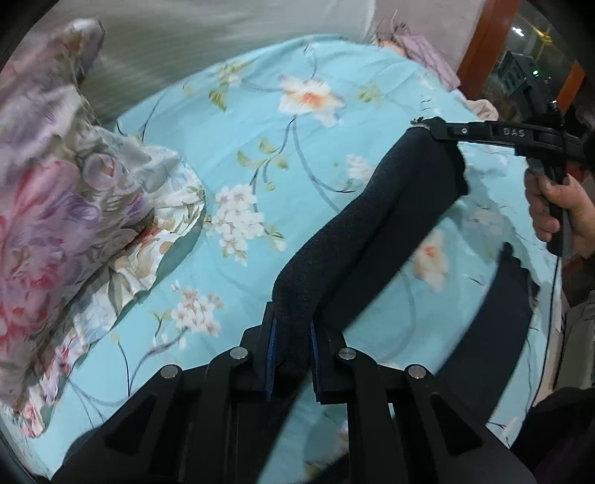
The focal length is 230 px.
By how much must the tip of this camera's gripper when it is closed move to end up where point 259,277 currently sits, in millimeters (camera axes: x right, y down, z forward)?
(-27, -11, 58)

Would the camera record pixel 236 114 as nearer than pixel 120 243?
No

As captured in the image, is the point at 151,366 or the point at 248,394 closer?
the point at 248,394

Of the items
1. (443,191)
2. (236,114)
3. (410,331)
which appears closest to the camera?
(410,331)

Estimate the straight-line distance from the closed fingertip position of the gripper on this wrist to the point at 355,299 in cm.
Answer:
6.7

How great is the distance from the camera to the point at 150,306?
0.537 feet

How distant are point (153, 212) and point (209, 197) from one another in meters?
0.057

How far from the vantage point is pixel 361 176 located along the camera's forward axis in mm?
228

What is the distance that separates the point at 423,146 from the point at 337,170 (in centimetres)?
9.4

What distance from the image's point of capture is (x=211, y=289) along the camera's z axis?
0.591 feet

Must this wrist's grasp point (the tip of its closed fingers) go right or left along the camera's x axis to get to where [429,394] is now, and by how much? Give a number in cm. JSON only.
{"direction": "right", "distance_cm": 4.3}

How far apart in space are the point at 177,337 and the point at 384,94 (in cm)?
43.7

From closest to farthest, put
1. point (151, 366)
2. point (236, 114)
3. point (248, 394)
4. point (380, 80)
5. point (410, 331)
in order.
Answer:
point (248, 394) → point (151, 366) → point (410, 331) → point (236, 114) → point (380, 80)

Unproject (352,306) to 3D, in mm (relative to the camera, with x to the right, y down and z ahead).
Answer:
(47, 45, 174)

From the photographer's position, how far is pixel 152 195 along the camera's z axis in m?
0.184

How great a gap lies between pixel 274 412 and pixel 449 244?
23.4cm

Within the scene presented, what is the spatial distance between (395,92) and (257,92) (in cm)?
25.4

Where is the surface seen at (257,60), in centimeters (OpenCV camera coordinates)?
(-5.0, -26.9, 24.1)

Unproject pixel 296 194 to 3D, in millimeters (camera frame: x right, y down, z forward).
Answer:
(4, -53, 215)

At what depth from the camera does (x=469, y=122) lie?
15.0 centimetres

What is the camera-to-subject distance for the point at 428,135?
0.179m

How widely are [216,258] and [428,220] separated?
20.9cm

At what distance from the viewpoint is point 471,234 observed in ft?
0.713

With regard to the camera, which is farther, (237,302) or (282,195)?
(282,195)

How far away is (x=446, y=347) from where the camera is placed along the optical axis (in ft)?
0.552

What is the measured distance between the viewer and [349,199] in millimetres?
217

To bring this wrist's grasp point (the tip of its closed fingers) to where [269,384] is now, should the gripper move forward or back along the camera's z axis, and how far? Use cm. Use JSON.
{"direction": "back", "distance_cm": 6.3}
